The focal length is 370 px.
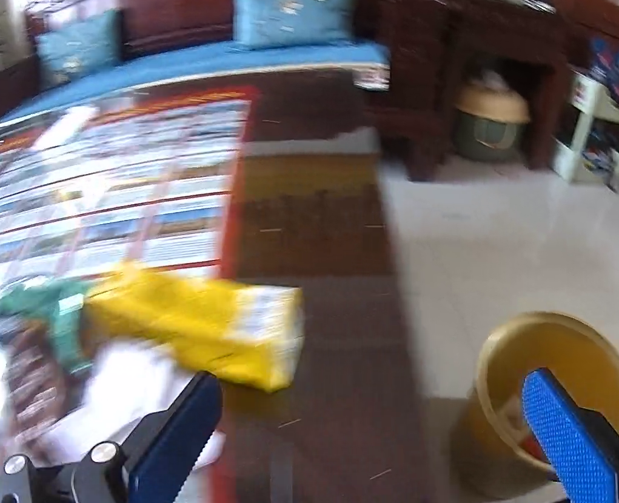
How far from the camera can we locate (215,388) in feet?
0.35

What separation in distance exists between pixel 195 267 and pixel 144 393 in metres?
0.12

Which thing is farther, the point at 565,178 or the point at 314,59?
the point at 565,178

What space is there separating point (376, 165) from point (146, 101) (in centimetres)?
53.6

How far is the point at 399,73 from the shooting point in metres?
1.11

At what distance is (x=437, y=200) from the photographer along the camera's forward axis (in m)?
1.26

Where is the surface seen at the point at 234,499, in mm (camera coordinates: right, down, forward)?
(-44, 125, 158)

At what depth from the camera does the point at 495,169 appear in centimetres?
142.4

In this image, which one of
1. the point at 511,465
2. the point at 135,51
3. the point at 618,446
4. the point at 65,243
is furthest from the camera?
the point at 135,51

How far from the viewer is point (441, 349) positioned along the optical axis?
0.80m

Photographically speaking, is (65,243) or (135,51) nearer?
(65,243)

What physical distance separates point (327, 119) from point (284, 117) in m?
0.06

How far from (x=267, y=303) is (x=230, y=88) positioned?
605 mm

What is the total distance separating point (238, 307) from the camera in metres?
0.19

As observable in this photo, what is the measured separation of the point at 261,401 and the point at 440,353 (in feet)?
2.27

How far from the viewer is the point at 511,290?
918 millimetres

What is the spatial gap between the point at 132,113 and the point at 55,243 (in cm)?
38.9

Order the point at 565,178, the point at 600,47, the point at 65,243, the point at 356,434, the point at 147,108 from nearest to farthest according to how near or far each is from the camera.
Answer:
1. the point at 356,434
2. the point at 65,243
3. the point at 147,108
4. the point at 600,47
5. the point at 565,178

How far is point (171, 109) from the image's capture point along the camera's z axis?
1.969ft

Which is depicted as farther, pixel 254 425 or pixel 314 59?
pixel 314 59

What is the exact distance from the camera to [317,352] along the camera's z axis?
0.23 m

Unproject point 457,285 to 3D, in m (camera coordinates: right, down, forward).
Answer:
(0.397, 0.092, 0.948)

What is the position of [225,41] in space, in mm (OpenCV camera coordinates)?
(-432, -984, 1538)
